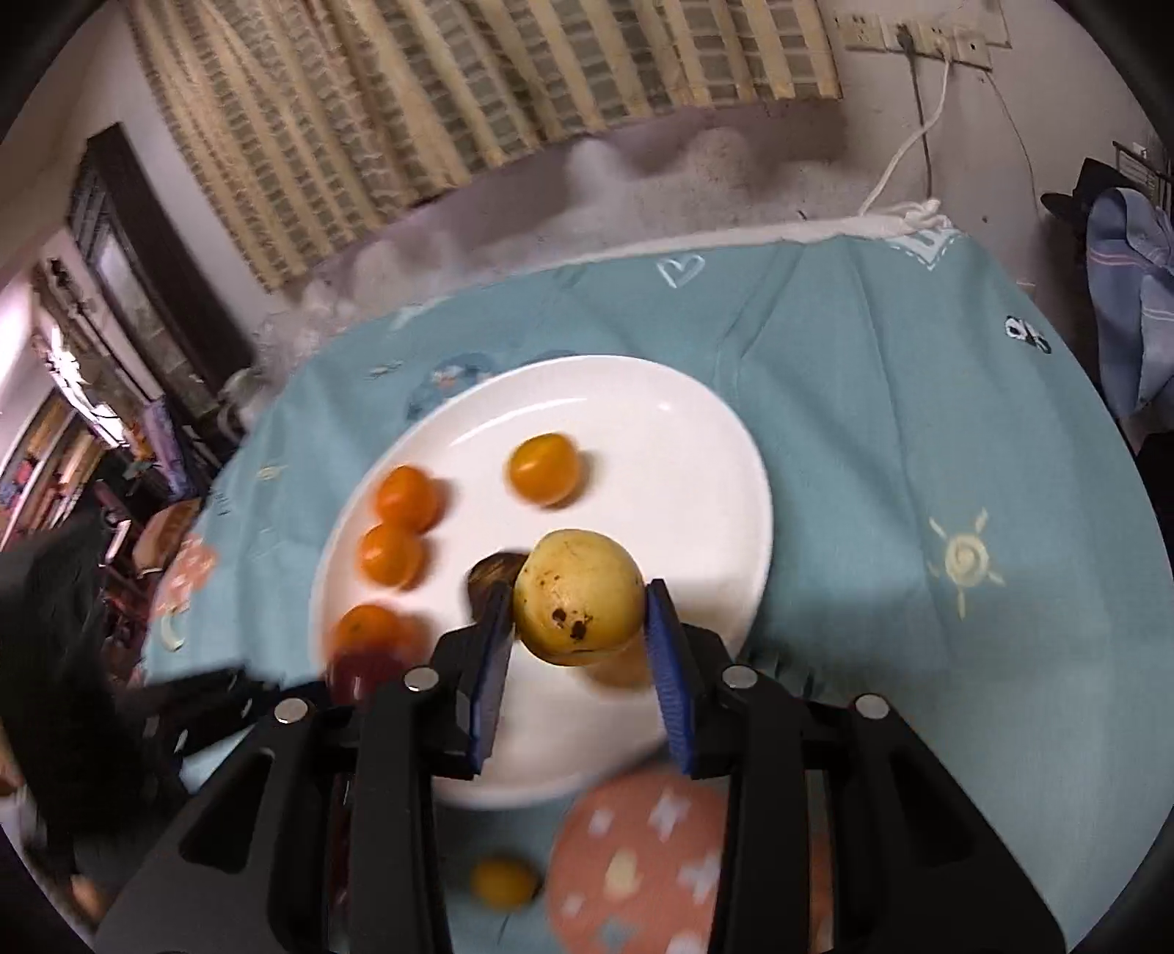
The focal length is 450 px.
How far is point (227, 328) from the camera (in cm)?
114.6
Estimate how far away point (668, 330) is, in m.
0.310
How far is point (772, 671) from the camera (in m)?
0.152
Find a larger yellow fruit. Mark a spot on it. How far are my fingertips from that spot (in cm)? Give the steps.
Where the fingertips would meet: at (585, 604), depth: about 12.9 cm
Larger yellow fruit: at (580, 588), depth: about 10.6 cm
Forward = object depth - fingertip depth = 10.6 - 12.9 = -2.3 cm
Right of the fingertips: about -0.1 cm
Down from the fingertips: about -1.1 cm
Total distance = sqrt(forward^2 + right^2 + down^2) = sqrt((-2.3)^2 + (-0.1)^2 + (-1.1)^2) = 2.6 cm
